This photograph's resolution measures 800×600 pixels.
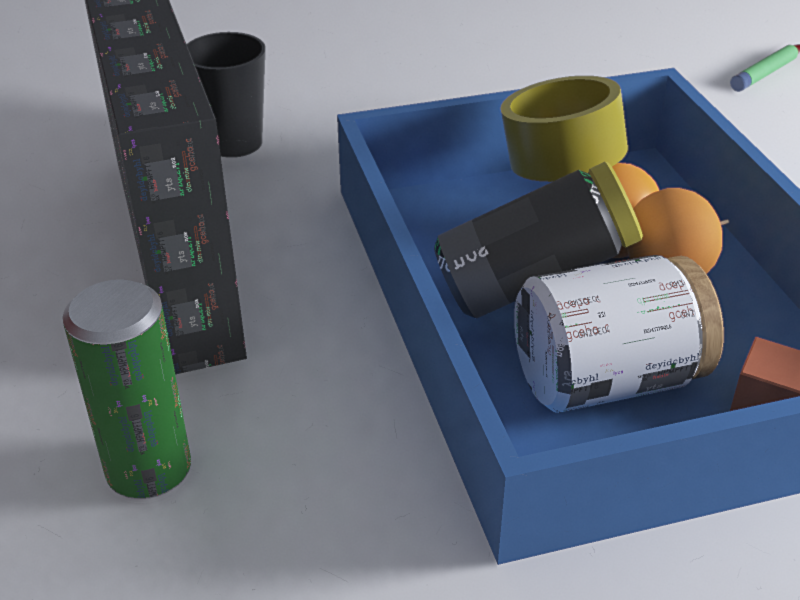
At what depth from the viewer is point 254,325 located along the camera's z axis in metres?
0.765

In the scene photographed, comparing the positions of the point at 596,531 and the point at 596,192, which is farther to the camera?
the point at 596,192

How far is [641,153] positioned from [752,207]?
0.155 m

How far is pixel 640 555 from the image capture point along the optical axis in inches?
23.85

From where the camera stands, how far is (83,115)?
100.4 centimetres

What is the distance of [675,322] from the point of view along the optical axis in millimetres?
647

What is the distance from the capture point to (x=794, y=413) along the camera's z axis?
1.933ft

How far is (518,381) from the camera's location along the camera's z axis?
71.4 centimetres

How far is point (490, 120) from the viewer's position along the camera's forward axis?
882 millimetres

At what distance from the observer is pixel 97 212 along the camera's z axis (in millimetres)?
877

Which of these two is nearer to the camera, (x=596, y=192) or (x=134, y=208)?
(x=134, y=208)

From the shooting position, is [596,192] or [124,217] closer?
[596,192]

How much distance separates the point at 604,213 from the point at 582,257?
33 mm

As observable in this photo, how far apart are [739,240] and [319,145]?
0.377m

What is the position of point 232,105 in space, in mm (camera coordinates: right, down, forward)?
(-144, -167, 904)

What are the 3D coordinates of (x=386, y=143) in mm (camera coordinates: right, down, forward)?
(-11, -129, 868)

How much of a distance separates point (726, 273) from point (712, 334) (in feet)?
0.535
